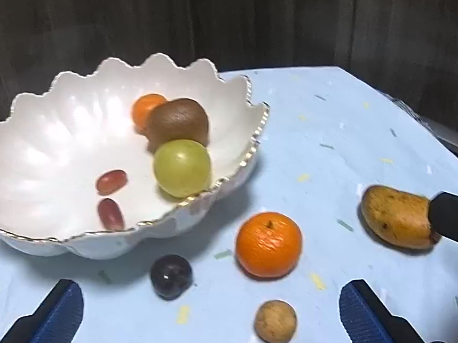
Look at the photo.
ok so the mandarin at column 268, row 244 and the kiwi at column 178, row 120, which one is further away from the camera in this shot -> the kiwi
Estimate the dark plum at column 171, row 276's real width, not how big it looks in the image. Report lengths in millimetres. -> 29 millimetres
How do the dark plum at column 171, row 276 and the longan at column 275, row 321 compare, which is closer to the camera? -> the longan
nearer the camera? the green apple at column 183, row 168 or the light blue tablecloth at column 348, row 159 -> the green apple
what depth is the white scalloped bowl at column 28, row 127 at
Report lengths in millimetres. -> 323 millimetres
